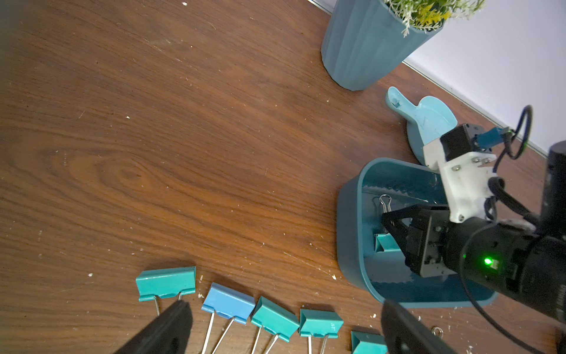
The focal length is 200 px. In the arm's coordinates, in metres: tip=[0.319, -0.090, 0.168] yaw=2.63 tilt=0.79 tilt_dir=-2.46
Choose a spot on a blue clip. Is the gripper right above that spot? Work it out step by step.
Blue clip: pixel (233, 304)
Where the gripper would land: (236, 266)
Offset right in the picture ≈ -0.004 m
Offset up in the picture ≈ -0.034 m
Picture right, in the arm's axes = (cos(yaw), sin(yaw)) = (cos(2.63), sin(2.63)) = (-0.872, 0.490)
Picture up, in the arm's axes = (-sin(yaw), cos(yaw)) = (-0.490, -0.872)
Move = offset right * picture right + offset up * picture up = -0.004 * (-0.872, 0.490) + (-0.034) * (-0.490, -0.872) = (0.020, 0.028) m
New position = tip + move = (0.319, -0.090) + (0.020, 0.028) = (0.339, -0.062) m
Length of the move = sqrt(0.020^2 + 0.028^2) = 0.034 m
Lined up (within 0.02 m)? 0.034 >= 0.02, so no
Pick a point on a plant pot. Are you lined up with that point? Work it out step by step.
Plant pot: pixel (366, 47)
Where the gripper would land: (236, 266)
Offset right in the picture ≈ 0.142 m
Offset up in the picture ≈ 0.261 m
Picture right, in the arm's axes = (cos(yaw), sin(yaw)) = (cos(2.63), sin(2.63)) = (-0.872, 0.490)
Picture up, in the arm's axes = (-sin(yaw), cos(yaw)) = (-0.490, -0.872)
Move = offset right * picture right + offset up * picture up = 0.142 * (-0.872, 0.490) + 0.261 * (-0.490, -0.872) = (-0.252, -0.158) m
New position = tip + move = (0.319, -0.090) + (-0.252, -0.158) = (0.067, -0.248) m
Length of the move = sqrt((-0.252)^2 + (-0.158)^2) = 0.297 m
Lined up (within 0.02 m)? 0.297 >= 0.02, so no
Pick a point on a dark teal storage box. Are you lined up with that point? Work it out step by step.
Dark teal storage box: pixel (378, 272)
Where the gripper would land: (236, 266)
Offset right in the picture ≈ 0.203 m
Offset up in the picture ≈ -0.013 m
Picture right, in the arm's axes = (cos(yaw), sin(yaw)) = (cos(2.63), sin(2.63)) = (-0.872, 0.490)
Picture up, in the arm's axes = (-sin(yaw), cos(yaw)) = (-0.490, -0.872)
Move = offset right * picture right + offset up * picture up = 0.203 * (-0.872, 0.490) + (-0.013) * (-0.490, -0.872) = (-0.171, 0.111) m
New position = tip + move = (0.319, -0.090) + (-0.171, 0.111) = (0.148, 0.021) m
Length of the move = sqrt((-0.171)^2 + 0.111^2) = 0.204 m
Lined up (within 0.02 m)? 0.204 >= 0.02, so no
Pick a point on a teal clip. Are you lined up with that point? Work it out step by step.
Teal clip: pixel (272, 317)
Where the gripper would land: (236, 266)
Offset right in the picture ≈ 0.041 m
Offset up in the picture ≈ -0.051 m
Picture right, in the arm's axes = (cos(yaw), sin(yaw)) = (cos(2.63), sin(2.63)) = (-0.872, 0.490)
Picture up, in the arm's axes = (-sin(yaw), cos(yaw)) = (-0.490, -0.872)
Move = offset right * picture right + offset up * picture up = 0.041 * (-0.872, 0.490) + (-0.051) * (-0.490, -0.872) = (-0.011, 0.065) m
New position = tip + move = (0.319, -0.090) + (-0.011, 0.065) = (0.308, -0.025) m
Length of the move = sqrt((-0.011)^2 + 0.065^2) = 0.066 m
Lined up (within 0.02 m)? 0.066 >= 0.02, so no
